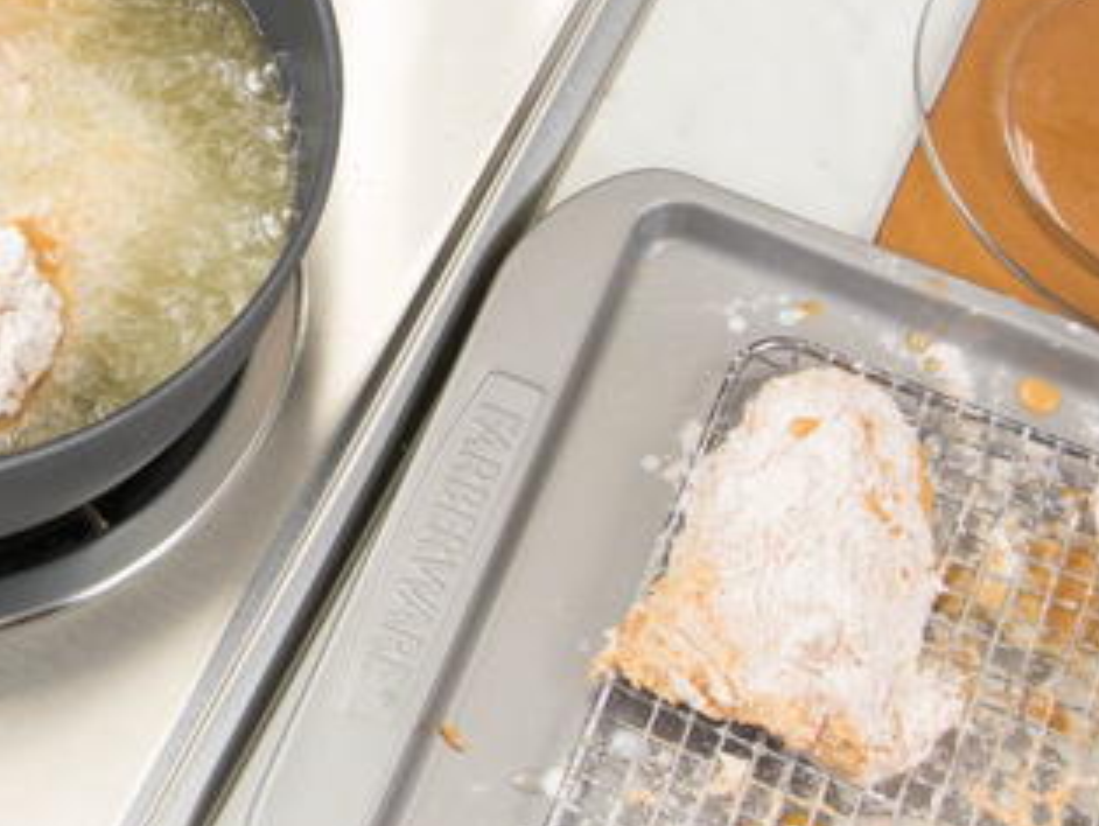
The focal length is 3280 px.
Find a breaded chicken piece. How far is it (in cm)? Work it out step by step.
Pixel: (803, 582)
Opposite edges: (799, 750), (810, 372)
Size in pixels = √((810 - 799)² + (750 - 372)²) = 378 px
Real size ≈ 10.0 cm
Depth = focal length × real size / size in pixels = 3280 × 10.0 / 378 = 86.8 cm
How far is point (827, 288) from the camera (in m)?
0.94
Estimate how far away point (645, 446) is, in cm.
91.3
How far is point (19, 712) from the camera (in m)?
0.87
